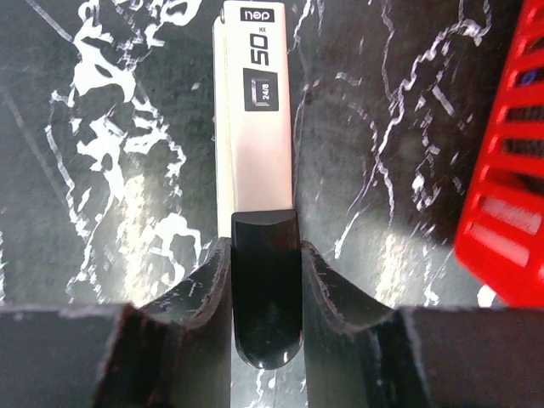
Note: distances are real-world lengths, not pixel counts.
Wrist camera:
Q: distance between the point at <89, 194> and the point at <2, 252>? Roughly is fine.
Answer: I get 55 millimeters.
Checking: how far is the point at <214, 236> from my camera right now? Roughly is fine.
Answer: 178 millimeters.
Find the distance between the point at <103, 23> and the point at <214, 236>. Roughly is fine.
Answer: Best guess: 114 millimeters.
Let me know the depth of the point at <103, 257>. Roughly is fine.
Answer: The depth is 175 millimeters.
How long would a straight line from the point at <318, 130> to the point at <103, 257> be? Roughly is fine.
Answer: It's about 131 millimeters.
